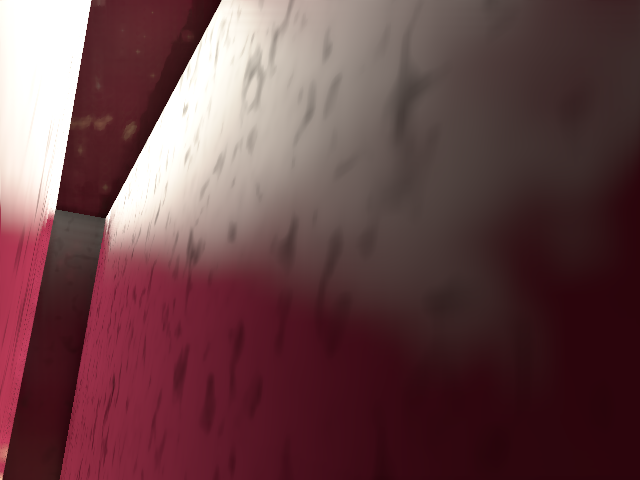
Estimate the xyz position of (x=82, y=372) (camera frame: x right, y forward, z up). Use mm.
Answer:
(-443, 1142, -247)

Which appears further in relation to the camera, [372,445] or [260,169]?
[260,169]

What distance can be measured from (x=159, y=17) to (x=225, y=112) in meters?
0.183

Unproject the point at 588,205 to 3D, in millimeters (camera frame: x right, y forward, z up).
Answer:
(52, 119, 7)

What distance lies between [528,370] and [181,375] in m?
0.318

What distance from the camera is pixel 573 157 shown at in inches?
4.92

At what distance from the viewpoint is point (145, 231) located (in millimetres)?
696

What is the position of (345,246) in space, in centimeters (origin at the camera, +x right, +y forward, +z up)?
(0.9, 21.5, -0.2)

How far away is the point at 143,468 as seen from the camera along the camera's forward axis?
0.467m

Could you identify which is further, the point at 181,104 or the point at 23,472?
the point at 23,472

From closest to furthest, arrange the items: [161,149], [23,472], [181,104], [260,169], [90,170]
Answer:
[260,169], [181,104], [161,149], [90,170], [23,472]

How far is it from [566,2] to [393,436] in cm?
11.6

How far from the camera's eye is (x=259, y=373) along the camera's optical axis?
0.890 feet

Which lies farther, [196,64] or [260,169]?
[196,64]

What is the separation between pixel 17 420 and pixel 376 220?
1.191 m

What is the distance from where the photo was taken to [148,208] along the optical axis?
708 mm

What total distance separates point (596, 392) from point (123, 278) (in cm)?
76.6

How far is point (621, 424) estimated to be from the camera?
0.342 feet

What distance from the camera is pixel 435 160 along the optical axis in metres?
0.172

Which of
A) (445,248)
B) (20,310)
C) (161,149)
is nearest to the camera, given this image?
(445,248)

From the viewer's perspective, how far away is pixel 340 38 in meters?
0.254

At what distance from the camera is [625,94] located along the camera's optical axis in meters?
0.116

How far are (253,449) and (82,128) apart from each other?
2.220 ft
